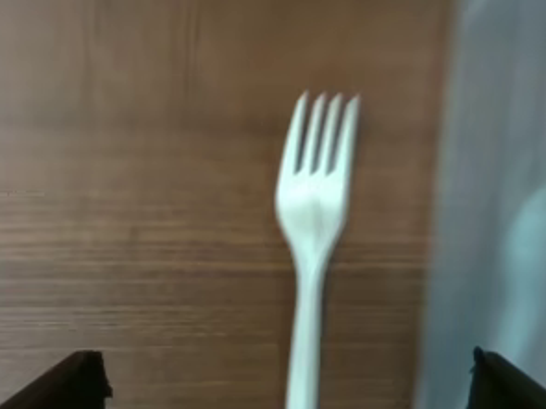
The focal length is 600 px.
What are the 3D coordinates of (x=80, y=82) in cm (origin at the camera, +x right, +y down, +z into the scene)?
(-7.0, -4.4, 21.7)

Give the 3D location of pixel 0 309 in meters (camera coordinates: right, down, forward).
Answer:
(-0.100, 0.039, 0.227)

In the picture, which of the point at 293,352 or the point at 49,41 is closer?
the point at 49,41

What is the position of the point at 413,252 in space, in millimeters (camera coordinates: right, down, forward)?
(56, 19, 240)

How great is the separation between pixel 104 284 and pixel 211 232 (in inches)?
1.75

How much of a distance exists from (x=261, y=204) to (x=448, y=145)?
0.077 m

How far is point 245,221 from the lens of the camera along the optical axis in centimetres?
23.2

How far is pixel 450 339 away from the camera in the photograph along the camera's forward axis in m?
0.247

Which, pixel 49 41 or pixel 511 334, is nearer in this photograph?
pixel 49 41

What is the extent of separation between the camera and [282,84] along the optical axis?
0.225 meters

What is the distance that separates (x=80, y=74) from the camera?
217 millimetres

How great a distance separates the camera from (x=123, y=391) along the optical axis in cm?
23.6

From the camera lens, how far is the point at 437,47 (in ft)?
0.752

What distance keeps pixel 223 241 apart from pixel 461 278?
9.8 centimetres

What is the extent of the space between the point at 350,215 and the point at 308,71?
2.29 inches

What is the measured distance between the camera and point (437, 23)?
8.97 inches

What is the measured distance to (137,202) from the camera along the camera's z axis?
226 mm

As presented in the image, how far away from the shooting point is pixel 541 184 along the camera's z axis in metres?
0.241

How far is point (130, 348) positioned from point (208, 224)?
5.6cm

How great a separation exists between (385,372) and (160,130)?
0.132 meters

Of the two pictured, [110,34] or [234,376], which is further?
[234,376]
